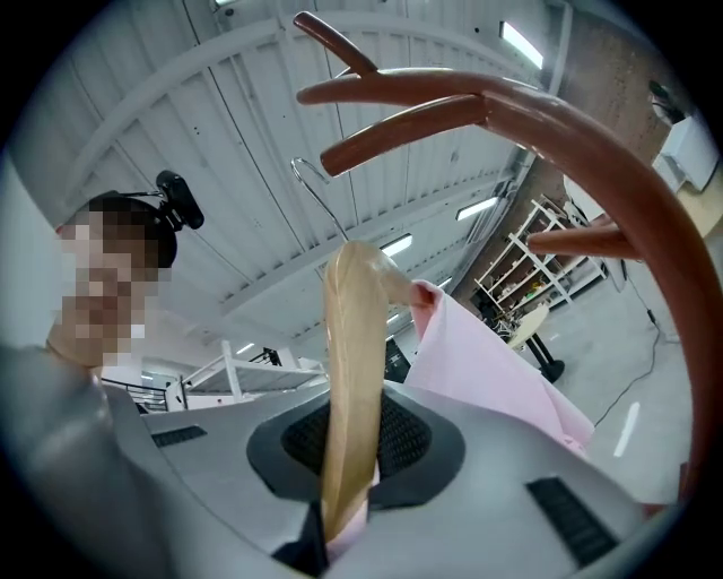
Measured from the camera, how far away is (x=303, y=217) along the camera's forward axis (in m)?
1.625

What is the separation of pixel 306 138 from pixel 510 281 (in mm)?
5503

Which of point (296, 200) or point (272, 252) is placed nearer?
point (296, 200)

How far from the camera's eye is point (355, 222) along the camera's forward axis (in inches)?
80.33

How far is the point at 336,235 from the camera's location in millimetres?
2045

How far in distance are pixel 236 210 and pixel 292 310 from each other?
1824mm

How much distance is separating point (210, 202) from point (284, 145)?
2.428 ft

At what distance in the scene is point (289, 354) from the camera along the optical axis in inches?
117.40

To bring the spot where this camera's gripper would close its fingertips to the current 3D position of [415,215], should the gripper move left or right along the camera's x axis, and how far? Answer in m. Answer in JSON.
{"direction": "right", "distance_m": 0.769}

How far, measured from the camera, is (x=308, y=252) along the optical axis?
1.969m

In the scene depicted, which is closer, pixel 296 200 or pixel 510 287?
pixel 296 200

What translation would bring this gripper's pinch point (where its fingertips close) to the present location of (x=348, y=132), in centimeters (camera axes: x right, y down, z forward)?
(-9.5, -143.6, 106.3)

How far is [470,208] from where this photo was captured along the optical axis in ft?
7.818

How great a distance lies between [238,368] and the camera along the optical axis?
101.6 cm

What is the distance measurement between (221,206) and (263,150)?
0.559 metres

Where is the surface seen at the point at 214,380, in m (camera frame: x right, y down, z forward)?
(-1.133, 0.682, 1.003)

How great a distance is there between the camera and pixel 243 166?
3.212 ft

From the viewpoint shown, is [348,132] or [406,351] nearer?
[348,132]

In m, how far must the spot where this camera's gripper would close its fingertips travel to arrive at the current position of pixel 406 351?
5.170

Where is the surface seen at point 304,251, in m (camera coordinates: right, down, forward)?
(-0.670, -0.490, 1.974)

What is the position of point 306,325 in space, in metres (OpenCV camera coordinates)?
(-1.094, 0.666, 3.387)

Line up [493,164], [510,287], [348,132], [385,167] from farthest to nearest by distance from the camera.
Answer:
[510,287] → [493,164] → [385,167] → [348,132]

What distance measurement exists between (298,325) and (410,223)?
2.728 metres

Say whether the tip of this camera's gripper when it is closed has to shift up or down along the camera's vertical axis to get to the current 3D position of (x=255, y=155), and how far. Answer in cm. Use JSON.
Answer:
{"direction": "up", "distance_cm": 108.4}

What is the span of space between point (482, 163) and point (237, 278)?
4172mm

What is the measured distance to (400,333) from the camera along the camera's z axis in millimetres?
5041

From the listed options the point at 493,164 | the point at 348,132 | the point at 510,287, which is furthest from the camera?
the point at 510,287
